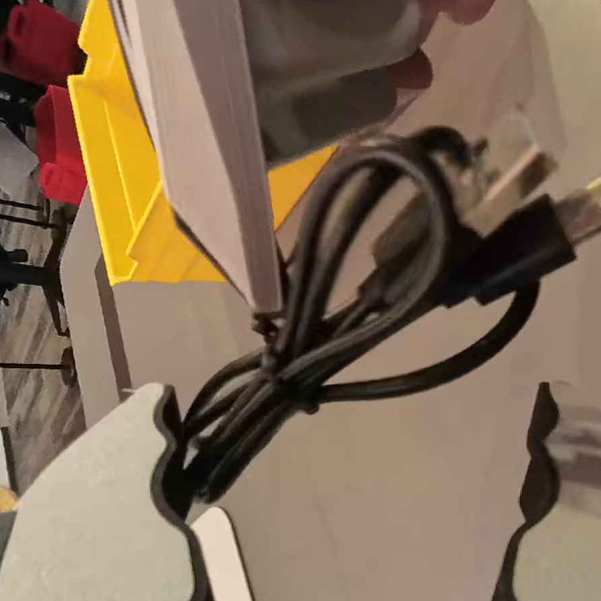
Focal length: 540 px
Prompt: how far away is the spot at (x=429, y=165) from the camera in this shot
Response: 79 mm

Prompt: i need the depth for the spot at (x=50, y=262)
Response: 3175 mm

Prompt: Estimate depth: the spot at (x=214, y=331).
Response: 513 mm

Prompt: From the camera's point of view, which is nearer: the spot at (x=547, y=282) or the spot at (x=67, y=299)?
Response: The spot at (x=547, y=282)

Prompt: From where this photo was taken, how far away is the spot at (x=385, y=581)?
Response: 305 mm

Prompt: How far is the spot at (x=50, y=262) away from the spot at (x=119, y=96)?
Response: 2870 mm

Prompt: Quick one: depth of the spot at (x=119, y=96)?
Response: 546 mm

